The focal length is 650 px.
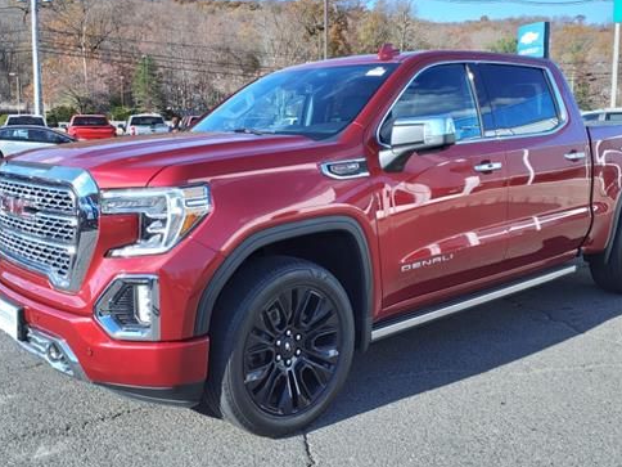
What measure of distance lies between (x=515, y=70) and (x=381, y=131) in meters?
1.64

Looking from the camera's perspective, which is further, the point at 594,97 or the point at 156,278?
the point at 594,97

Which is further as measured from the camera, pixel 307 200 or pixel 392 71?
pixel 392 71

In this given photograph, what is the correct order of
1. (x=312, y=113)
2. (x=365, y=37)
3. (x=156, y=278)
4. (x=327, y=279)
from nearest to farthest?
(x=156, y=278), (x=327, y=279), (x=312, y=113), (x=365, y=37)

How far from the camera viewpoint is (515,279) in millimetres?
4470

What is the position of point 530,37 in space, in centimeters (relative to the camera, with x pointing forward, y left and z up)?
(1541, -524, 468)

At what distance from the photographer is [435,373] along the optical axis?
402 cm

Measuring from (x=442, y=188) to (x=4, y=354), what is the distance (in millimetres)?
3056

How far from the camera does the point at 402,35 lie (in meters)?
55.0

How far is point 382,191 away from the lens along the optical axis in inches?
134

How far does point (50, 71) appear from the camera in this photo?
74.0 m

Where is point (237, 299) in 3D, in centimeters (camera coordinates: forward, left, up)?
(295, 34, -30)

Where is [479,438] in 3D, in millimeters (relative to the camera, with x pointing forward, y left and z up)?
(3219, -824, -996)

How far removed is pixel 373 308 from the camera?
3501 millimetres

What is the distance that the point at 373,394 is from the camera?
3732 millimetres

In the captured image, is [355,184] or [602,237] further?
[602,237]

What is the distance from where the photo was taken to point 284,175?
3.04m

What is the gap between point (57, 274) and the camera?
296cm

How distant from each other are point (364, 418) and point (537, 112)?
256 centimetres

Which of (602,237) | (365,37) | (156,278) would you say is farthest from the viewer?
(365,37)

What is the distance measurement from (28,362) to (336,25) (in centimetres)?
6264

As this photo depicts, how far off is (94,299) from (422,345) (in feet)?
8.19

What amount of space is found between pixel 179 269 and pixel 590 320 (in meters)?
3.63
